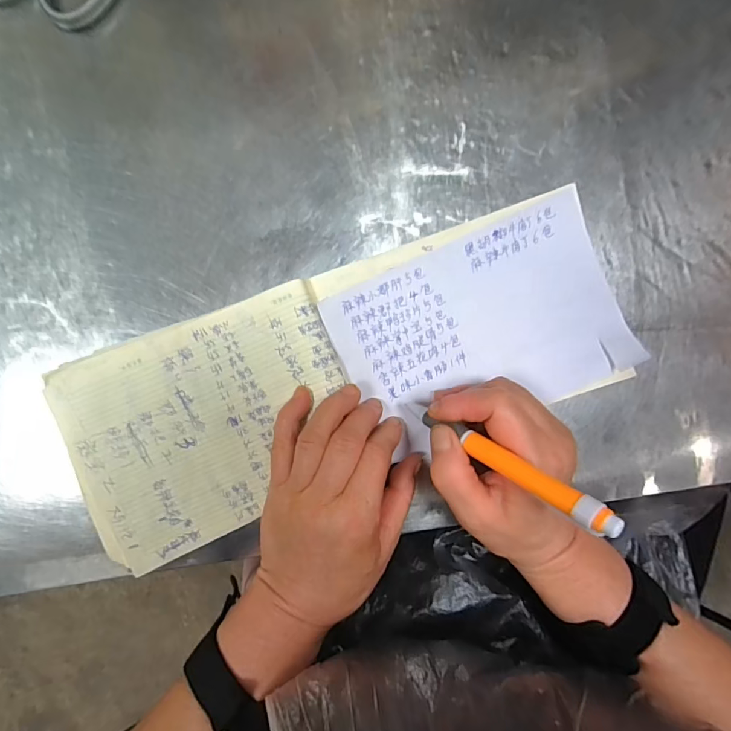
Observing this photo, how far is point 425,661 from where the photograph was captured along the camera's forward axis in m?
0.203

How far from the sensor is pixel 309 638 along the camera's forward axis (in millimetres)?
246

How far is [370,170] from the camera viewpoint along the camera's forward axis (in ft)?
0.955

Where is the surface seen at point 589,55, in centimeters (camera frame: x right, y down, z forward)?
(14.4, -20.0, 30.5)

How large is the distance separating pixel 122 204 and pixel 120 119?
5.4 centimetres

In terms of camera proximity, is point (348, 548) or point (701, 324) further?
point (701, 324)

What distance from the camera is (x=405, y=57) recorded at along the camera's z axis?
29.3cm

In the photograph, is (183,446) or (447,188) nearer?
(183,446)

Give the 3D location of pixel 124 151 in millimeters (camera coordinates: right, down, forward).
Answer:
(-155, -136, 278)

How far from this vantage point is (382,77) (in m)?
0.292

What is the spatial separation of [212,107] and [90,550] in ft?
0.975

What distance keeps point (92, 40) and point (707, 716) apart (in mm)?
523

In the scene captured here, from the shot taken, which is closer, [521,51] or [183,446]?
[183,446]

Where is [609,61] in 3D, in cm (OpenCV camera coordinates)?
(15.7, -19.6, 30.4)

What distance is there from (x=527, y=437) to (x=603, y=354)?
0.105 m

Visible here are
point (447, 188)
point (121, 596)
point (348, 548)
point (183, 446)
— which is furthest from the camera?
point (121, 596)

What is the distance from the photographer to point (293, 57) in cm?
28.9

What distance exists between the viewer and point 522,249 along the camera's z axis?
291 mm

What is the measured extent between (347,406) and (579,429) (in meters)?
0.161

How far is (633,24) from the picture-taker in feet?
1.007

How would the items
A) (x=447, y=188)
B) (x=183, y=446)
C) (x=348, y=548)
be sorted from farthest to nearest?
(x=447, y=188), (x=183, y=446), (x=348, y=548)

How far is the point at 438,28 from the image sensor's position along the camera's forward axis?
295mm

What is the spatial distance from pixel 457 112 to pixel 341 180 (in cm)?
8.6
